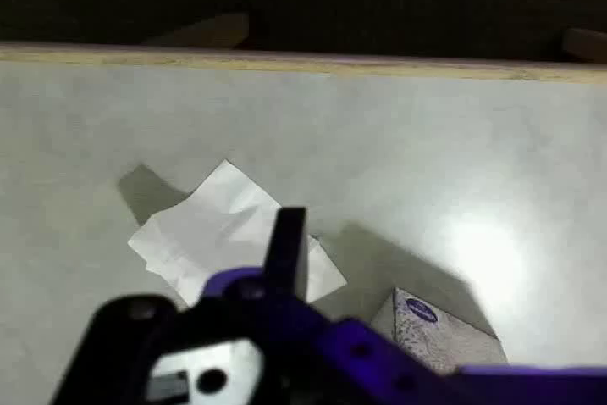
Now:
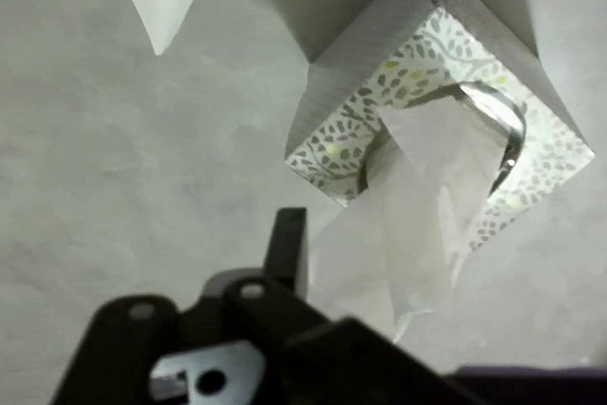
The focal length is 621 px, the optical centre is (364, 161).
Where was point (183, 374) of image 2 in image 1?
on the gripper
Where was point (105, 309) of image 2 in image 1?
on the gripper
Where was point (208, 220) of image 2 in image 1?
out of view
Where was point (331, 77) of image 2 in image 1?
out of view
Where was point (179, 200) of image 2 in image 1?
out of view
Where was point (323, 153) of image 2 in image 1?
out of view
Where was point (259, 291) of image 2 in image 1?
on the gripper
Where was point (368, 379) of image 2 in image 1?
on the gripper
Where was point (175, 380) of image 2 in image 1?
on the gripper
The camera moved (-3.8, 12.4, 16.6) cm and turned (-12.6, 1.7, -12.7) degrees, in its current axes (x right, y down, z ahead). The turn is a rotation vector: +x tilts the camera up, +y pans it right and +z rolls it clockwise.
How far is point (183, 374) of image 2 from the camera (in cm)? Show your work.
Match in image 1: it moves with the camera, so can't triangulate
Depth: about 11.1 cm
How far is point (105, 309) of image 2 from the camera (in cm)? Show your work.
Match in image 1: it moves with the camera, so can't triangulate
Depth: about 10.8 cm
